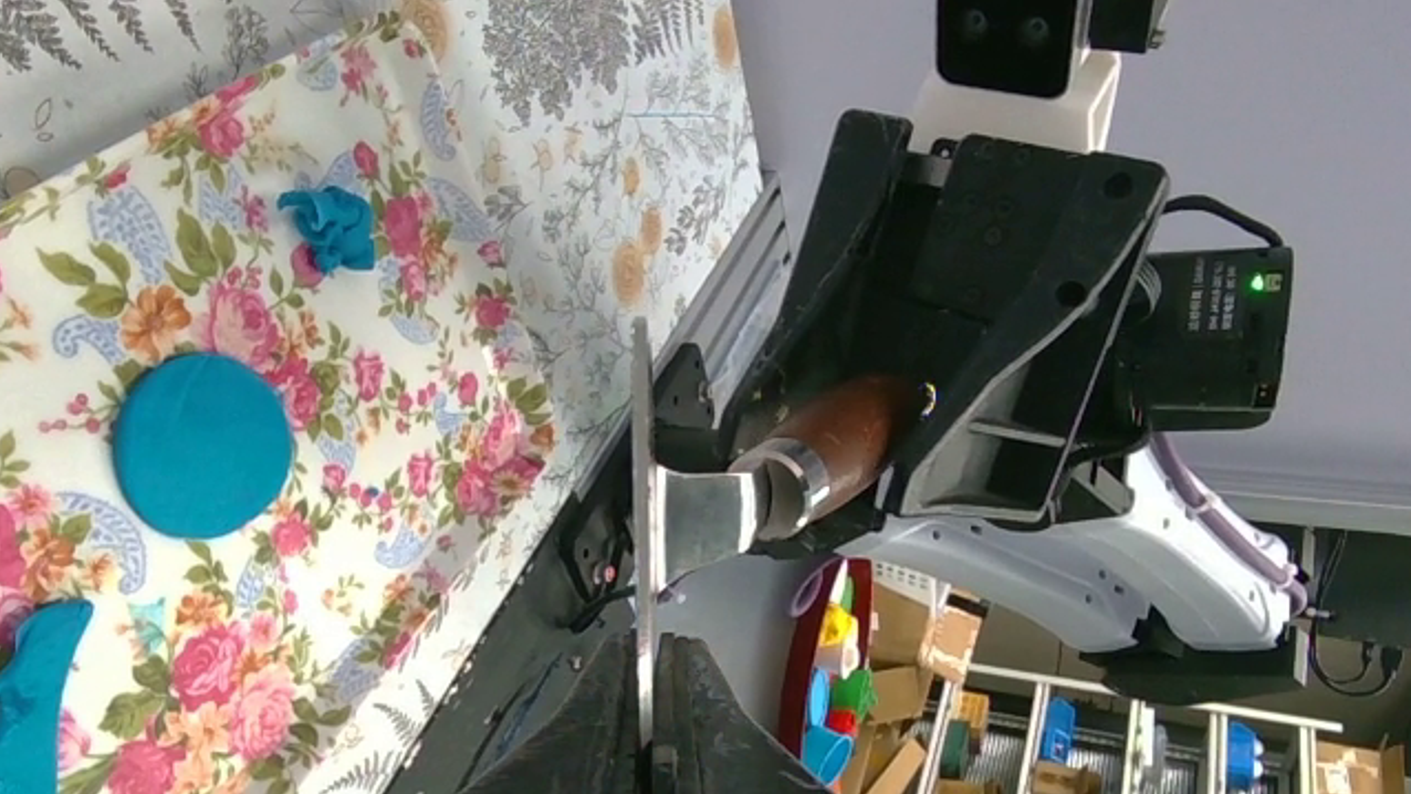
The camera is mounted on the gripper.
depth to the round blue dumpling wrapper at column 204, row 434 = 311 mm
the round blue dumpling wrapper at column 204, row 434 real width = 63 mm
